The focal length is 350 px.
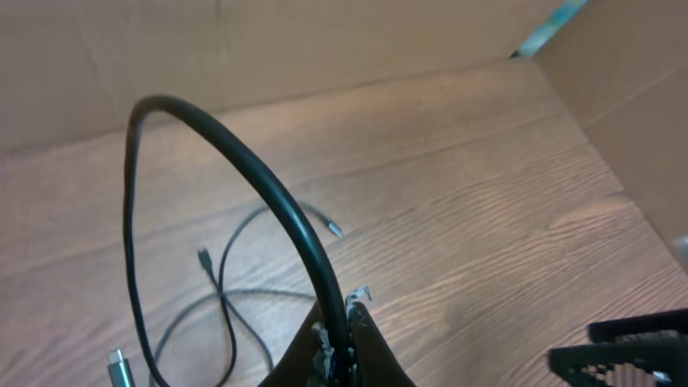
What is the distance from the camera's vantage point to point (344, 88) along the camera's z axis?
0.65m

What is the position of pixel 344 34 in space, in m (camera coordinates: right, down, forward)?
(-0.001, -0.243, 0.530)

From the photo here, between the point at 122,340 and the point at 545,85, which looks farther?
the point at 545,85

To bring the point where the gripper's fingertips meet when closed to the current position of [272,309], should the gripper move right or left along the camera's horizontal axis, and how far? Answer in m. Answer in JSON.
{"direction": "left", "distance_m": 0.096}

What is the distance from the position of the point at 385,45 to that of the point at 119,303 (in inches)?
21.46

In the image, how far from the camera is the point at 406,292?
0.52 meters

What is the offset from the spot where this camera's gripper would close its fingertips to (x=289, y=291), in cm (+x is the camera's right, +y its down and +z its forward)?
(-7.5, 10.0, 38.4)

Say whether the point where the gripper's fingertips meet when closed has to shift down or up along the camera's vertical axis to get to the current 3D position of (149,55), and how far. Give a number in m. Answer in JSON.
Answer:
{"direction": "up", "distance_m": 0.203}

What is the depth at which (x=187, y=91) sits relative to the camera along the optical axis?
0.50 meters

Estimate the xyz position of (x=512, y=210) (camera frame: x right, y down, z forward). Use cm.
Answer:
(30.9, 2.9, 64.5)

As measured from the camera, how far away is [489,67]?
0.80 meters

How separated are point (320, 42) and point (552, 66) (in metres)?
0.63

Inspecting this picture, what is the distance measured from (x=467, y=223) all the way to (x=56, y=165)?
621 mm

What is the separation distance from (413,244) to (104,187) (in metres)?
0.45

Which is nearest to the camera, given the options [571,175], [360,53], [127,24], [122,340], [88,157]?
[127,24]

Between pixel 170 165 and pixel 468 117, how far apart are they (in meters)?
0.56

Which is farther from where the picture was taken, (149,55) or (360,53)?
(360,53)

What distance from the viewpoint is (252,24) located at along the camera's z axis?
1.456ft

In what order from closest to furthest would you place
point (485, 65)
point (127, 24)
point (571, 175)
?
1. point (127, 24)
2. point (571, 175)
3. point (485, 65)

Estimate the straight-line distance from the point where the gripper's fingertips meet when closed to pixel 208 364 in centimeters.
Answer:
40.3

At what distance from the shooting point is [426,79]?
725 millimetres

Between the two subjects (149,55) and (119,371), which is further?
(149,55)

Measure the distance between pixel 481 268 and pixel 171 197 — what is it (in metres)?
0.49

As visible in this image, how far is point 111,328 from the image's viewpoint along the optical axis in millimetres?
408

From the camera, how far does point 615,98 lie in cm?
73.7

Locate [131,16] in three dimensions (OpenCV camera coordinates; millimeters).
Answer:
(-229, -191, 371)

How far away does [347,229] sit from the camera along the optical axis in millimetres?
540
